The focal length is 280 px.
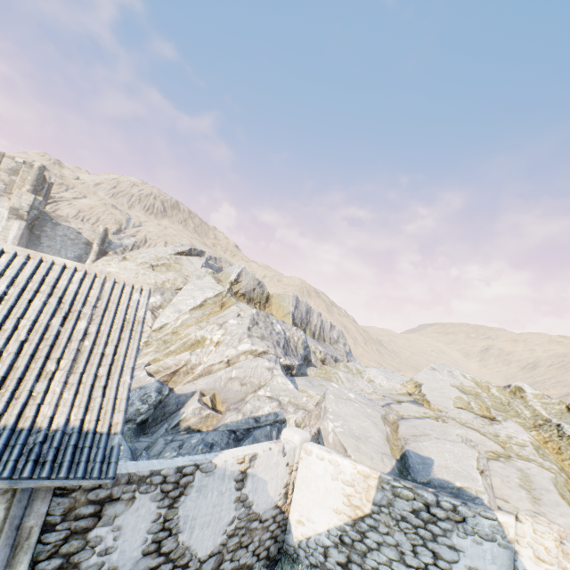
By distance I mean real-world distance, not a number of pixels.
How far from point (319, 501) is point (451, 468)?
3999 millimetres

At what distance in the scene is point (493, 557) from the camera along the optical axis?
6445 mm

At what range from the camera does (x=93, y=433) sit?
427 cm

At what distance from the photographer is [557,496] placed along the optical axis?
327 inches

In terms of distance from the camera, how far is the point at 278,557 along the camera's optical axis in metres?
7.80

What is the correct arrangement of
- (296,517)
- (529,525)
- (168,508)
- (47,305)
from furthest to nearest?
(296,517)
(529,525)
(168,508)
(47,305)

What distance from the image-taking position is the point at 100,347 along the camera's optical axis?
5.16m

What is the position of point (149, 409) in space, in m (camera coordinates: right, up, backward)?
(-7.06, -6.45, -14.80)

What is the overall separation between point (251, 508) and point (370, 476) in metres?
3.20

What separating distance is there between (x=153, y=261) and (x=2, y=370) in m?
33.0

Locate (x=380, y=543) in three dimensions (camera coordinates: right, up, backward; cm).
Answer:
(242, -655, -721)

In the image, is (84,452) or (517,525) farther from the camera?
(517,525)

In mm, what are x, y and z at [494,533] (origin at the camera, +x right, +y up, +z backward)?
(4812, -5691, -6539)

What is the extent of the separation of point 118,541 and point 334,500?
531cm

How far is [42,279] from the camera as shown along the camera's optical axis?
17.6 ft

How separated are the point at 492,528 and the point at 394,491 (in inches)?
84.5

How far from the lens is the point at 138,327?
231 inches

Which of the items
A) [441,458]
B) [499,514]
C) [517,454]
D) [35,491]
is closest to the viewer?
[35,491]

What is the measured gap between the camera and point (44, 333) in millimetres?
4824

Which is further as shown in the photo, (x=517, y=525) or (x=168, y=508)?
(x=517, y=525)

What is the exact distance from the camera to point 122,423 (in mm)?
4566

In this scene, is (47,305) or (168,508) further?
(168,508)

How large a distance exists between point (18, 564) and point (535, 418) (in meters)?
17.6
